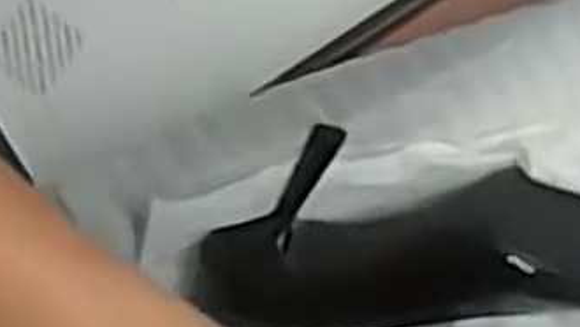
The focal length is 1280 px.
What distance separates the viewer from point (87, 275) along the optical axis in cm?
43.4

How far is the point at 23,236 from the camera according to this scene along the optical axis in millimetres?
429

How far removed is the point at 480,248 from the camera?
0.567 meters

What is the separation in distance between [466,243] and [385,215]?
0.058 meters

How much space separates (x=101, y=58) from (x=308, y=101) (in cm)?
15.2

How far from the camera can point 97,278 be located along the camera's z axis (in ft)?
1.427

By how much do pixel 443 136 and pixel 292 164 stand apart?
0.255 feet

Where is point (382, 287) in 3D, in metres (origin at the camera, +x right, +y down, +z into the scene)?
(0.042, 0.056, 0.582)

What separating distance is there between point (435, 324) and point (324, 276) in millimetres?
55

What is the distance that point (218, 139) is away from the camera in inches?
22.72

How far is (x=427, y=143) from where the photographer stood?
60.3cm

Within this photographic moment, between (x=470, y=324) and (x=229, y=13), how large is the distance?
0.722 feet

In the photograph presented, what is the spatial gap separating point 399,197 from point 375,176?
19 millimetres

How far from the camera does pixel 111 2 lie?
2.266 ft

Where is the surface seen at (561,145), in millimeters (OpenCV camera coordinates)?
(129, -8, 602)

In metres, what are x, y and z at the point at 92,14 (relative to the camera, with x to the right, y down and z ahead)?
(-0.104, -0.079, 0.687)

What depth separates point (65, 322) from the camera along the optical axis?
1.398ft

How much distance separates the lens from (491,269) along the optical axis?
0.569 meters
